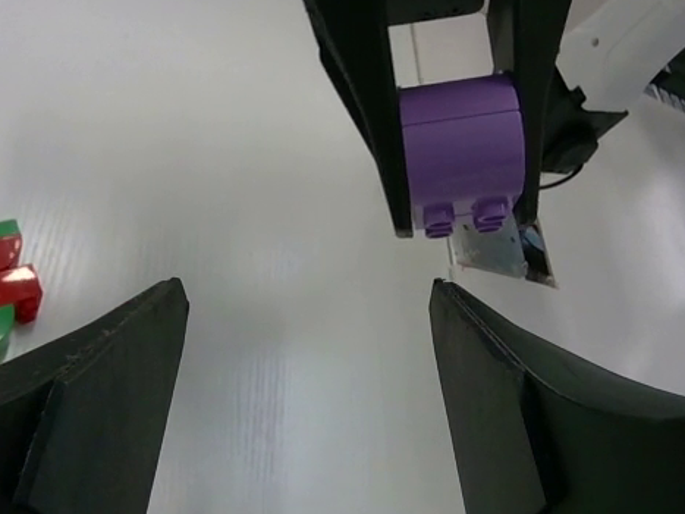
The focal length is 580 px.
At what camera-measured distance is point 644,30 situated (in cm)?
39.2

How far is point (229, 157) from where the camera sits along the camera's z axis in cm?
45.0

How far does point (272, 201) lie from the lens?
452 millimetres

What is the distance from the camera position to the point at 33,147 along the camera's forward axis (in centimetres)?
37.3

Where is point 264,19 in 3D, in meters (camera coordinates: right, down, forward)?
(-0.076, -0.231, 0.545)

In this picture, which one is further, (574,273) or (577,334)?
(574,273)

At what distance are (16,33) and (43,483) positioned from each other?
1.395 ft

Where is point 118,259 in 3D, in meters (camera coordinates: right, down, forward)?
(-0.146, 0.001, 0.370)

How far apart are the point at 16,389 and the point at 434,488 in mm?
378

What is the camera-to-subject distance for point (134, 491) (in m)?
0.116

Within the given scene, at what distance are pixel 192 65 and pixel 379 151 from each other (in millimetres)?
357

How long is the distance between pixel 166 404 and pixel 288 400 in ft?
0.837

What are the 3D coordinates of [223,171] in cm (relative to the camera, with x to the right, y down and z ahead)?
(-9.2, -6.7, 44.2)

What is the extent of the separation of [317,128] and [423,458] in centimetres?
28.8

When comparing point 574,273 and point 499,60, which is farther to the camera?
point 574,273

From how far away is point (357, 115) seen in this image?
184 mm

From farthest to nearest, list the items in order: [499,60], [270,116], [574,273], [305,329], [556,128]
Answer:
[574,273], [270,116], [556,128], [305,329], [499,60]

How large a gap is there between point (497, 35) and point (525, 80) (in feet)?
0.096

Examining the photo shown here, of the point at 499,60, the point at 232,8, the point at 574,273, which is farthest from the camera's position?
the point at 574,273

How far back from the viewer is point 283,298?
0.420 m

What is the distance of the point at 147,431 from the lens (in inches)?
4.88

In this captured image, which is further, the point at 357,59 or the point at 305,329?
the point at 305,329

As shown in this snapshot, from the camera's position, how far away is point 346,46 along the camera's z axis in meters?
0.153
